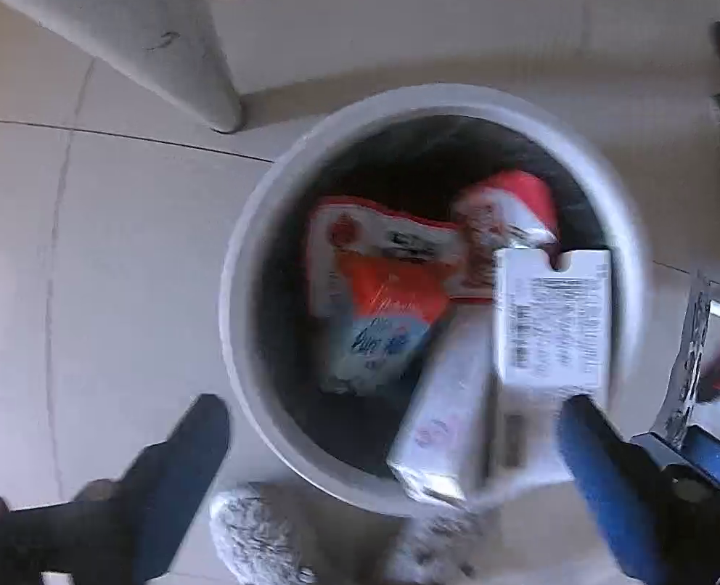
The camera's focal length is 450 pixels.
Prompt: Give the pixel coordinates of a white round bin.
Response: column 243, row 289

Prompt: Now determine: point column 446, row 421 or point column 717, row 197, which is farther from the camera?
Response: Point column 717, row 197.

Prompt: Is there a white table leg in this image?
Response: Yes.

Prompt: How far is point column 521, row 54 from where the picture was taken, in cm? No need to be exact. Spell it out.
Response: Forty-seven centimetres.

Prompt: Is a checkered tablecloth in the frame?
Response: No.

